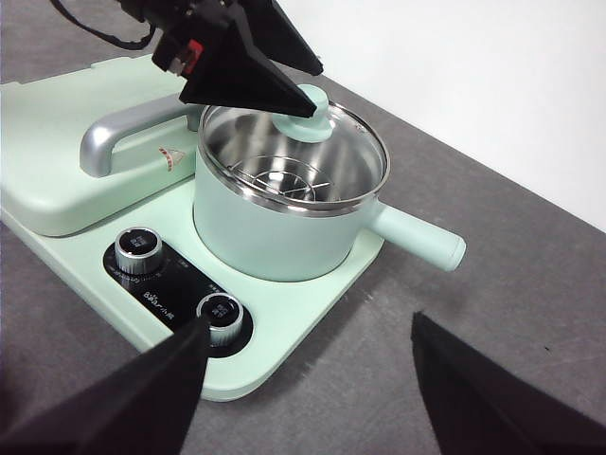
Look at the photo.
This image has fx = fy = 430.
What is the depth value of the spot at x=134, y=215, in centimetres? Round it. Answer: 37 cm
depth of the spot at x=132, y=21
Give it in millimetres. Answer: 742 mm
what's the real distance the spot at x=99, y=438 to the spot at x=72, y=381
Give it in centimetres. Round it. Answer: 30 cm
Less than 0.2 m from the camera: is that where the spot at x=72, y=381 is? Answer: nope
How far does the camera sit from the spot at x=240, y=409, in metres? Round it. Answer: 0.33 m
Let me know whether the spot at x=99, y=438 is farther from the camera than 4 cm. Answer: yep
